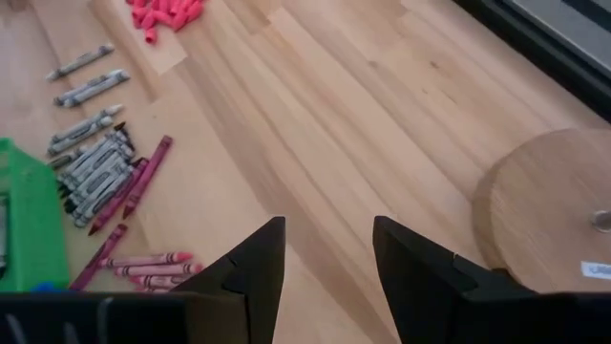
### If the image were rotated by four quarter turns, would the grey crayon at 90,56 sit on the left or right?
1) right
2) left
2)

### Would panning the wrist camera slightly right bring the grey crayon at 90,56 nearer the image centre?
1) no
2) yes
1)

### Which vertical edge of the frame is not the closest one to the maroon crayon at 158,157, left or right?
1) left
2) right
2)

